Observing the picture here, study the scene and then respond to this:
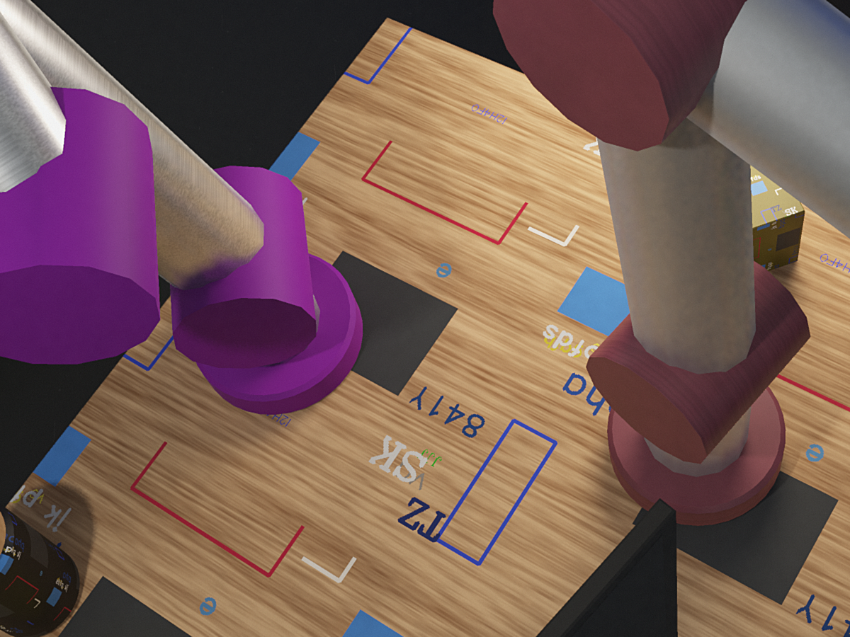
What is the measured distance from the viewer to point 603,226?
1125 millimetres

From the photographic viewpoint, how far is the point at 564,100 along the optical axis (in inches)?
24.10

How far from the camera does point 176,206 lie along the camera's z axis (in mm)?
885

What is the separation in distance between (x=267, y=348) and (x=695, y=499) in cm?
34.3

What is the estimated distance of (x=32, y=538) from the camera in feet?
3.21

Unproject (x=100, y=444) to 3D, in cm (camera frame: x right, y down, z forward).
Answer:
(-27.4, 10.6, 111.1)

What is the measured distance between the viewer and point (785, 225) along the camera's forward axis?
1021 millimetres

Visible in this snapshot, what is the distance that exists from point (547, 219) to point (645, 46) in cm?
60.6

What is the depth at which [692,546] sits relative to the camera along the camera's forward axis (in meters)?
0.98

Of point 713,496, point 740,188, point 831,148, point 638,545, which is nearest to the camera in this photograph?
point 638,545

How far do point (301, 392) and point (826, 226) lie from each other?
0.45 metres

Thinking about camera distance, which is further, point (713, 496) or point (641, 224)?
point (713, 496)

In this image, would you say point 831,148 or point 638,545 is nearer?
point 638,545

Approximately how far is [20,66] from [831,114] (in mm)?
421

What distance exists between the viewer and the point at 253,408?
42.74 inches

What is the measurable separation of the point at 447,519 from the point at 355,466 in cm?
8.9

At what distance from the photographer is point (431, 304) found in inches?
44.04

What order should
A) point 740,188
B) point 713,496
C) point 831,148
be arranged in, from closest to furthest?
point 831,148 < point 740,188 < point 713,496

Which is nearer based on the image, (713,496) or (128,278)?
(128,278)

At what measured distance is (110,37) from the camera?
2.54 metres

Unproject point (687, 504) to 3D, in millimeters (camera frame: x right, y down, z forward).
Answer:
(192, 137, 963)

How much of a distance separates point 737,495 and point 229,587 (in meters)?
0.40

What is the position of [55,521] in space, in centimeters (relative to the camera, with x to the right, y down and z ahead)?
(-30.5, 16.8, 108.4)
